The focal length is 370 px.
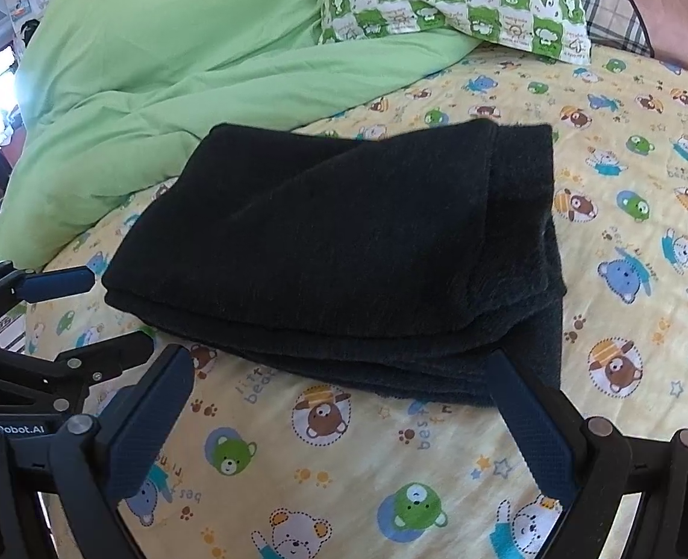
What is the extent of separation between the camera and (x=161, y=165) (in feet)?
1.033

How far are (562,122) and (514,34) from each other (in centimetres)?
14.1

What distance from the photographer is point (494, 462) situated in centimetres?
13.0

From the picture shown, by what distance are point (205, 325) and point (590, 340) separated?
18.5 cm

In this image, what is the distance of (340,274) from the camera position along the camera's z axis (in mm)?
139

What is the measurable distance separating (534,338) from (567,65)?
345 millimetres

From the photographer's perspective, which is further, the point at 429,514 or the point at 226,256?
the point at 226,256

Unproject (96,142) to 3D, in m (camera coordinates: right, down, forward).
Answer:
(-0.315, -0.165, 0.367)

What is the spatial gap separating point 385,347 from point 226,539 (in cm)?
10.9

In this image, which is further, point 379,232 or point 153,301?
point 153,301

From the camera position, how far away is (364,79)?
0.363 metres

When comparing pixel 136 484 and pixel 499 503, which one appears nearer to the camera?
pixel 136 484

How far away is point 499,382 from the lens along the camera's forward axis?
9.9 cm

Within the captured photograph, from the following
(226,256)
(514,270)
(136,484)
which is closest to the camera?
(136,484)

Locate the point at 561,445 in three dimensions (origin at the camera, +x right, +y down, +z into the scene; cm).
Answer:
(4.8, 3.8, 6.6)

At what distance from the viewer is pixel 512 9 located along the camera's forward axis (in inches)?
10.89

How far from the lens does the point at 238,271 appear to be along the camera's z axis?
15.8 centimetres

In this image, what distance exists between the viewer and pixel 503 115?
276 mm

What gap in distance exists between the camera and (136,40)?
0.374 meters

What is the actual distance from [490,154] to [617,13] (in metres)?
0.361

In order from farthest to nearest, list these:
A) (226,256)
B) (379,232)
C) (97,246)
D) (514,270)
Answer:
1. (97,246)
2. (226,256)
3. (379,232)
4. (514,270)

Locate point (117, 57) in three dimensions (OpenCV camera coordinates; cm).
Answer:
(-32.2, -30.4, 37.9)

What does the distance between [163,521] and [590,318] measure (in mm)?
225
